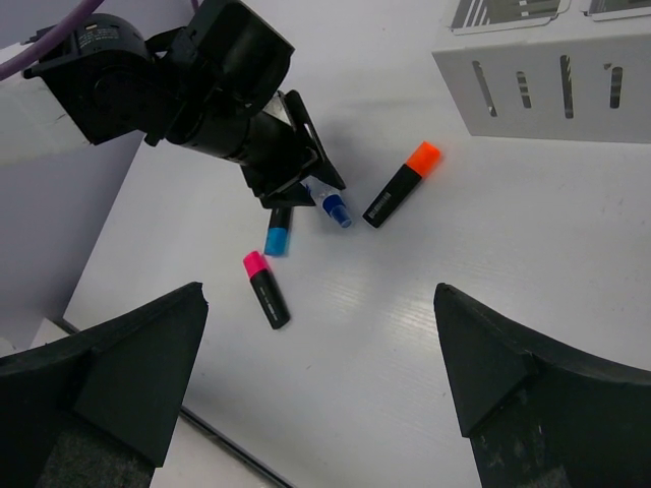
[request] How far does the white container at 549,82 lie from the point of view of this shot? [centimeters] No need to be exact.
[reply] Close to 30 cm.
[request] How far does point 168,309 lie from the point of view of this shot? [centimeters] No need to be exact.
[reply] Close to 12 cm.
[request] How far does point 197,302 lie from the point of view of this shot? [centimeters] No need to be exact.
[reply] Close to 14 cm.
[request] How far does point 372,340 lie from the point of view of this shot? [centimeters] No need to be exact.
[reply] Close to 40 cm.
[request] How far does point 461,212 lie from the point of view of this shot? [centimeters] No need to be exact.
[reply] Close to 39 cm.
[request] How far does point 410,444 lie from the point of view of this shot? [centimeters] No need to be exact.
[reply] Close to 35 cm.
